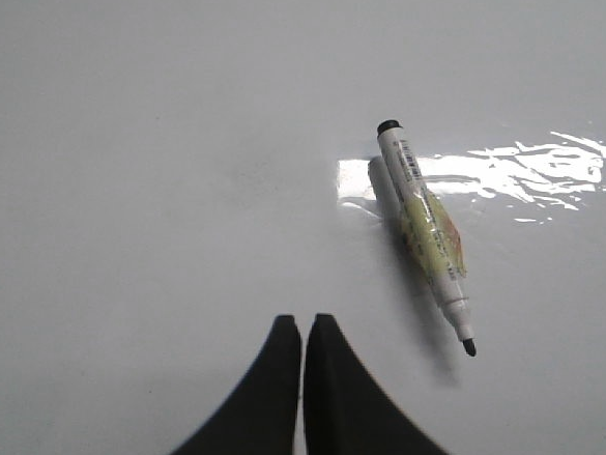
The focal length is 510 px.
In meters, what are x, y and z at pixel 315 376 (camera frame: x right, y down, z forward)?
(0.002, 0.026, 0.092)

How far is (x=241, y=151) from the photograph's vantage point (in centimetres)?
30.5

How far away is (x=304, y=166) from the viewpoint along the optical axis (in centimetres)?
30.0

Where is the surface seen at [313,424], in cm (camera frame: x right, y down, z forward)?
(0.2, 3.6, 9.5)

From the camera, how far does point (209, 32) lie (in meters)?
0.339

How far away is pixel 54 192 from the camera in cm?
29.4

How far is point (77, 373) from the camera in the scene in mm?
256

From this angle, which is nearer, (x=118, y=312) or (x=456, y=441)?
(x=456, y=441)

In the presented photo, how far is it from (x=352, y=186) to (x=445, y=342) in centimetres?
9.9

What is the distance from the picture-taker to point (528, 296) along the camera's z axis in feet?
0.893

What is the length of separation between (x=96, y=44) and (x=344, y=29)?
6.47 inches

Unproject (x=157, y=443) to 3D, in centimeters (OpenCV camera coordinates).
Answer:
(-6.8, 10.0, 24.6)

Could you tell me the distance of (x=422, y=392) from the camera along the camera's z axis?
25.4 centimetres

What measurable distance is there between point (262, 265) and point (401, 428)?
20.6 cm

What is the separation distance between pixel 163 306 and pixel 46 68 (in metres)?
0.179

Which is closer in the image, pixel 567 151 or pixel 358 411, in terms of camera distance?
pixel 358 411

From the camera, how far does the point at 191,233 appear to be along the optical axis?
0.933 feet

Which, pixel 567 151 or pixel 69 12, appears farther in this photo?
pixel 69 12

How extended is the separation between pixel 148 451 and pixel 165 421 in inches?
0.56

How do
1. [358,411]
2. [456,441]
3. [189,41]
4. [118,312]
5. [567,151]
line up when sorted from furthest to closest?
[189,41]
[567,151]
[118,312]
[456,441]
[358,411]

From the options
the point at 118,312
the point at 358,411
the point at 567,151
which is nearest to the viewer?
the point at 358,411

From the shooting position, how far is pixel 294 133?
1.015 ft

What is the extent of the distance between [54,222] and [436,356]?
8.58 inches
